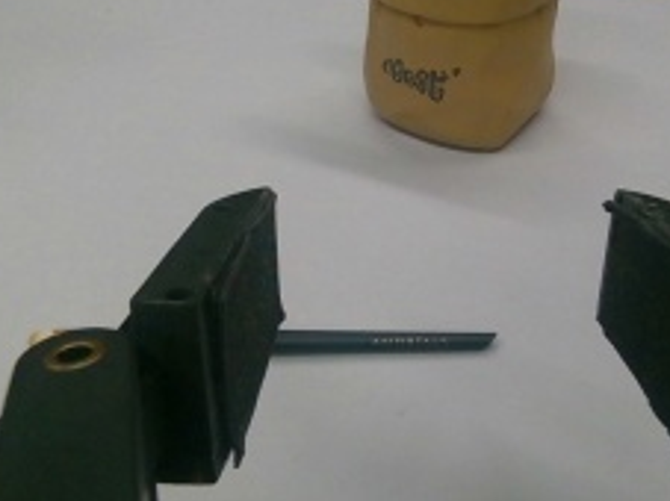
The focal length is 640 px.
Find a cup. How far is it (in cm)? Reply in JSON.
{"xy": [461, 27], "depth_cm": 23.9}
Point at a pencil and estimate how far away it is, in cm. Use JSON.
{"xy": [388, 343], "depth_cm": 19.9}
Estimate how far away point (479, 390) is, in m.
0.19
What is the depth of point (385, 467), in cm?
17.2
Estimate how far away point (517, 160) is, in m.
0.27
